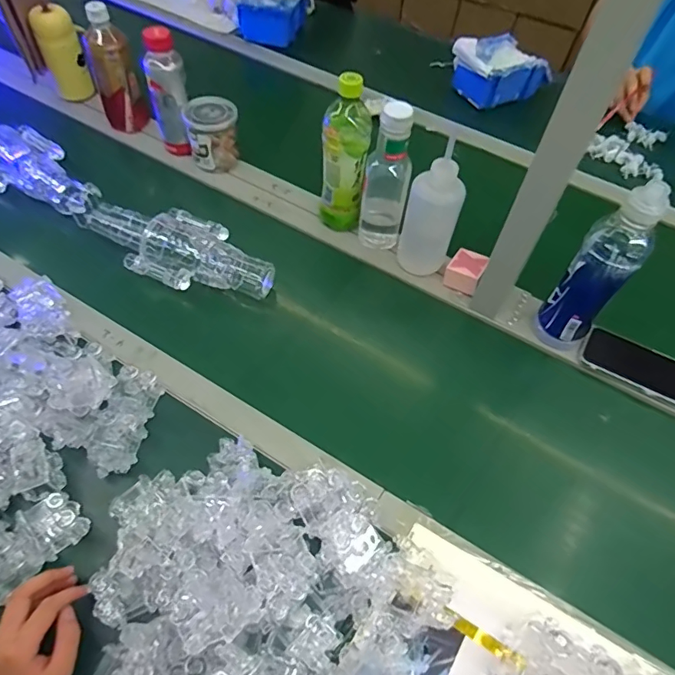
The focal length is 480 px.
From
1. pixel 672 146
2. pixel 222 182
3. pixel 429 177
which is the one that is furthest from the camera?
pixel 672 146

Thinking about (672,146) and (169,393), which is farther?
(672,146)

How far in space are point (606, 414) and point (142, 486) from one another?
22.50 inches

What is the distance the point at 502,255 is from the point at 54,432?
0.564 meters

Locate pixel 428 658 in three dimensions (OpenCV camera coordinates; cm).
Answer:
(8.7, 30.7, 43.6)

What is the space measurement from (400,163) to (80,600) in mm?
629

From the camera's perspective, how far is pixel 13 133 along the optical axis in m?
0.803

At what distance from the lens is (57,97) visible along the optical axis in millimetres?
956

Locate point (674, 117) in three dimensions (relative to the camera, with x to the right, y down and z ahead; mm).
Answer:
(711, -459, 1064)

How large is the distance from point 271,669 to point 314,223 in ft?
2.032

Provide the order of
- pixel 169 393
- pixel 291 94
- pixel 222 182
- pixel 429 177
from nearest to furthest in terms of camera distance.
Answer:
pixel 169 393, pixel 429 177, pixel 222 182, pixel 291 94

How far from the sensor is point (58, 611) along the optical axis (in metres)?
0.409

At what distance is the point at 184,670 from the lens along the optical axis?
39.2 cm

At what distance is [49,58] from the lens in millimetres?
900

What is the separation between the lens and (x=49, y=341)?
603 millimetres

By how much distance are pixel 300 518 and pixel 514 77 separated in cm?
92.6

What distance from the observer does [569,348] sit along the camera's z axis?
2.158 ft

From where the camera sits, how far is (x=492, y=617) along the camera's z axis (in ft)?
1.504

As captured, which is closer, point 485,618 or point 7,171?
point 485,618

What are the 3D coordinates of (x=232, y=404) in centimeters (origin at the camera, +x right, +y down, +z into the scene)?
(-13.9, 9.0, 63.0)

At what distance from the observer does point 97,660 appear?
399 mm

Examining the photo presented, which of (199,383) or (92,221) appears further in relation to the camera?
(92,221)

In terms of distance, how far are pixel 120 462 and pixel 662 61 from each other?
1245 mm
